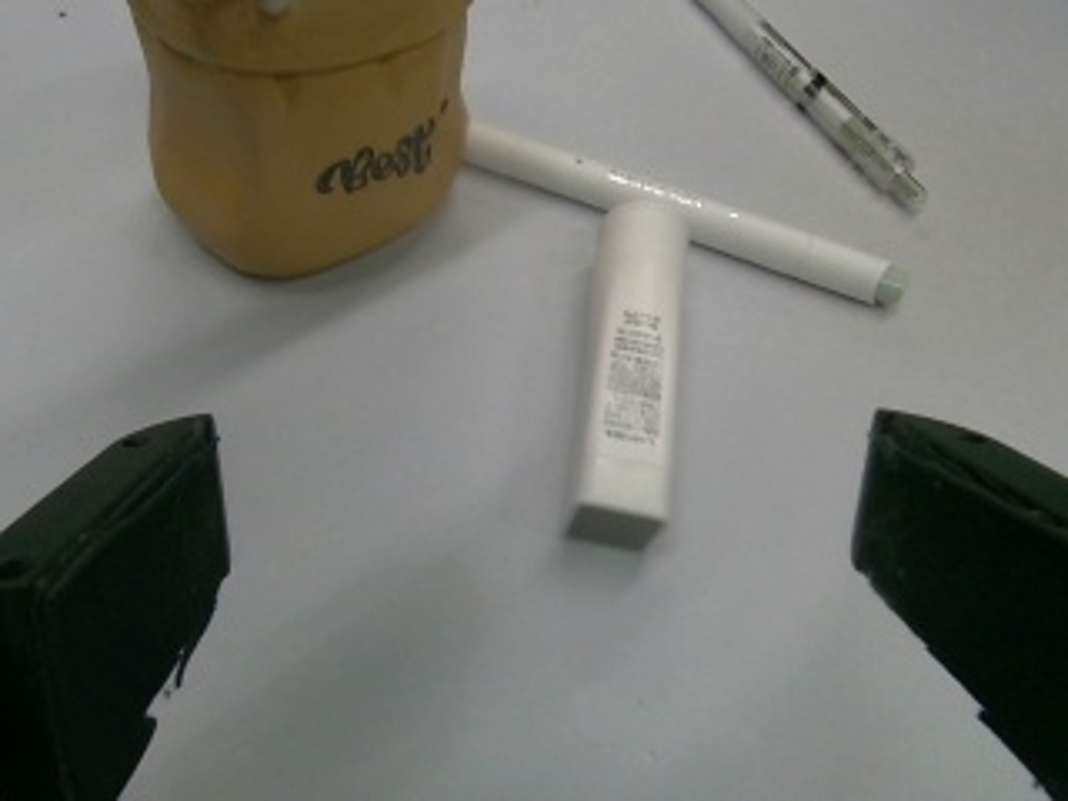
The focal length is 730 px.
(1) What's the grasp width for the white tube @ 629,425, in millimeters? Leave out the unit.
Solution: 19
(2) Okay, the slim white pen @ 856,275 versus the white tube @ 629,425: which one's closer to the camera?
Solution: white tube
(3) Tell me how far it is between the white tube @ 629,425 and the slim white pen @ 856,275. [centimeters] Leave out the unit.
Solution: 10
